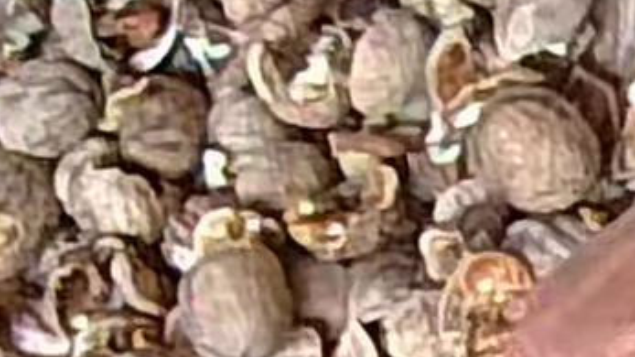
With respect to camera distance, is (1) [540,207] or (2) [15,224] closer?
(1) [540,207]

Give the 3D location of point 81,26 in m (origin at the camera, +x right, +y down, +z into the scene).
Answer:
(-0.071, -0.046, 0.429)

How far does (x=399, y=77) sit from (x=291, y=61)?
3.3cm

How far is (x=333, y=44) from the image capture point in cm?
40.3

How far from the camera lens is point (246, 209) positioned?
38.6cm

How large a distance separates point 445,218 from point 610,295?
0.483ft

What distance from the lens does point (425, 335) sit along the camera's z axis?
36.3 centimetres

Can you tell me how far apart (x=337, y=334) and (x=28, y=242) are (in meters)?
0.103

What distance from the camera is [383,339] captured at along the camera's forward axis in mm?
373

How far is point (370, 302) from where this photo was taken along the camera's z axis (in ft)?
1.220

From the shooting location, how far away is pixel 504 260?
354mm

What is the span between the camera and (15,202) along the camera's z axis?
423mm

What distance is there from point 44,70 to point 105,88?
1.9cm

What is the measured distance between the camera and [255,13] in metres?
0.389

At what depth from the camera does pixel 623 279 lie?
0.744ft

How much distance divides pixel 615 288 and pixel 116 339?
0.645 feet

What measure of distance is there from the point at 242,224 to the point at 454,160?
0.060 meters

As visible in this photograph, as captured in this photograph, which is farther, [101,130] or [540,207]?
[101,130]

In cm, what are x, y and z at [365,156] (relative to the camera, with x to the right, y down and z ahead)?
(1.3, -0.6, 39.3)

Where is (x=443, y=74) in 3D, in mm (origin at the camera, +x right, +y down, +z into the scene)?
(34, -28, 384)
